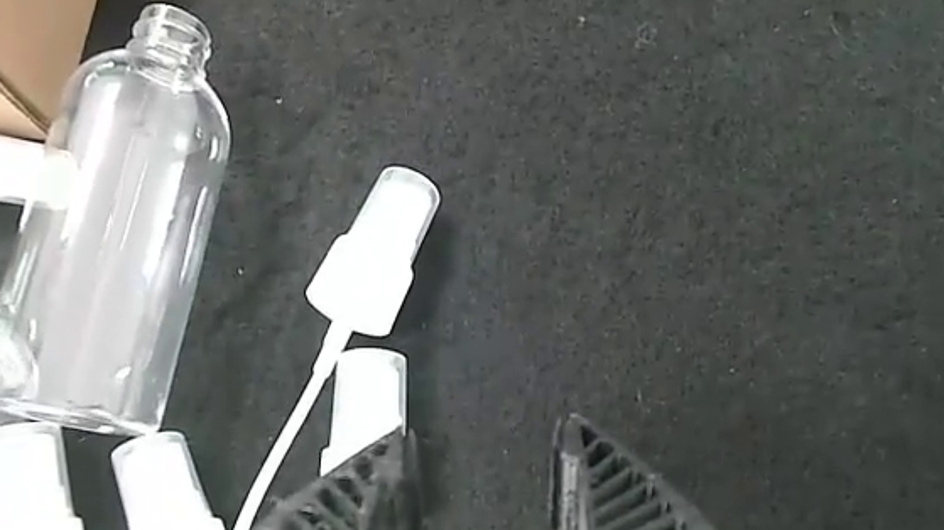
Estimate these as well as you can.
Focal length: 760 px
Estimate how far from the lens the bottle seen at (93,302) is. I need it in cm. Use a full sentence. The camera is separated from the bottle seen at (93,302) by 17.5 cm.
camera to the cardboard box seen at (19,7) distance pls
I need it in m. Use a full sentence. Measured from the camera, the cardboard box seen at (19,7) is 0.185 m away.
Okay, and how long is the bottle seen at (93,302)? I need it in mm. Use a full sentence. Lengthwise, the bottle seen at (93,302) comes in at around 105 mm.
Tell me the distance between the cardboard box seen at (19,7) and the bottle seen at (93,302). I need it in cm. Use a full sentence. The segment joining the cardboard box seen at (19,7) and the bottle seen at (93,302) has a length of 7.7 cm.
